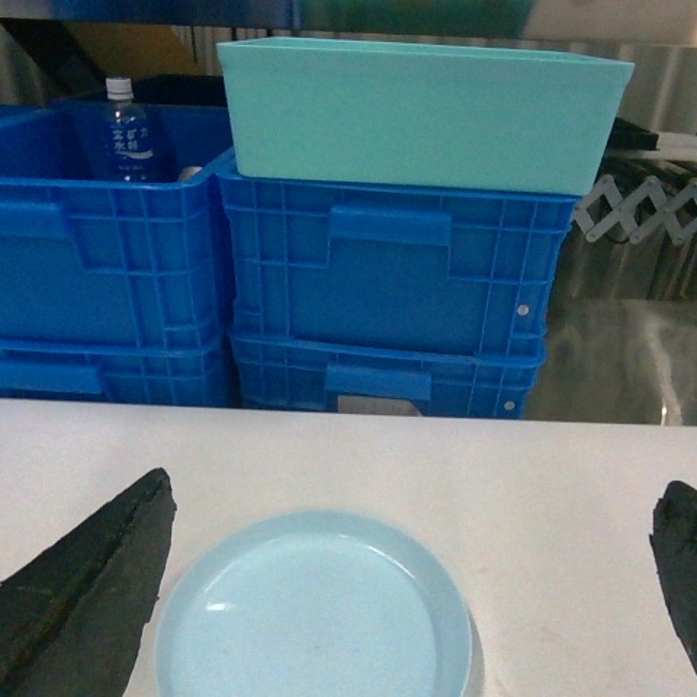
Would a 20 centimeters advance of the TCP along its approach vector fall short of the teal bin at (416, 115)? Yes.
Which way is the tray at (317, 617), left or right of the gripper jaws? left
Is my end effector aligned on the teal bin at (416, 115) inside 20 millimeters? No.
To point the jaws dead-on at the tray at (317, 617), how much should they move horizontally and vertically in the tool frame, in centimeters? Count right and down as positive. (-3.7, 25.5)
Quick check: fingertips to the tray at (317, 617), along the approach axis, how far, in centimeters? 16.0
